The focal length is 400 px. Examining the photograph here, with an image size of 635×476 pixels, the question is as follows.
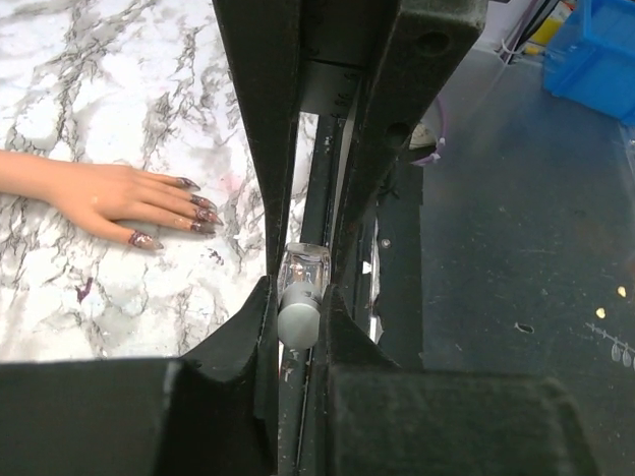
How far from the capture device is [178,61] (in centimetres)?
56.8

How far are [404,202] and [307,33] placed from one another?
16.90 inches

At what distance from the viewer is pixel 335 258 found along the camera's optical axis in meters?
0.16

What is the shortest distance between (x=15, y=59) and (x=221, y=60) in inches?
10.23

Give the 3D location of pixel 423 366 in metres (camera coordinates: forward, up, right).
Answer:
(0.434, -0.141, 0.117)

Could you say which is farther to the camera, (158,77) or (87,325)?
(158,77)

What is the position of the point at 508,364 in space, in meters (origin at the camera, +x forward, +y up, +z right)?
(0.457, -0.147, 0.221)

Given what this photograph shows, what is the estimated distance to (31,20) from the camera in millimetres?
546

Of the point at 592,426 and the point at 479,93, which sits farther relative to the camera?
the point at 479,93

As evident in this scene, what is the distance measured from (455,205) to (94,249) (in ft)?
1.48

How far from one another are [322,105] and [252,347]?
108 millimetres

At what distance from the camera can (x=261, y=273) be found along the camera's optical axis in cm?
44.7

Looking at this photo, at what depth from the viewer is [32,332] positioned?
0.37 meters

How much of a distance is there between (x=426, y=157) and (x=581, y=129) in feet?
1.08

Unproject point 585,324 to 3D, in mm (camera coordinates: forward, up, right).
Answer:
(505, -112, 344)

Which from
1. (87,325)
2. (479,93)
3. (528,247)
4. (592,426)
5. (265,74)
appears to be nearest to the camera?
(265,74)

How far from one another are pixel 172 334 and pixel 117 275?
8.7 cm

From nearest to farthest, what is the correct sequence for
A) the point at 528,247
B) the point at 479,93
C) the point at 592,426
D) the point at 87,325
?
the point at 87,325 → the point at 592,426 → the point at 528,247 → the point at 479,93

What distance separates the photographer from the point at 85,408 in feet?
0.10

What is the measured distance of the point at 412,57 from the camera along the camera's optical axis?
0.10 meters

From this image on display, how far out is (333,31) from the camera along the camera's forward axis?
11.8 cm

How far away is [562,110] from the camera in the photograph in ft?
2.31

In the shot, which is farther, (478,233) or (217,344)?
(478,233)
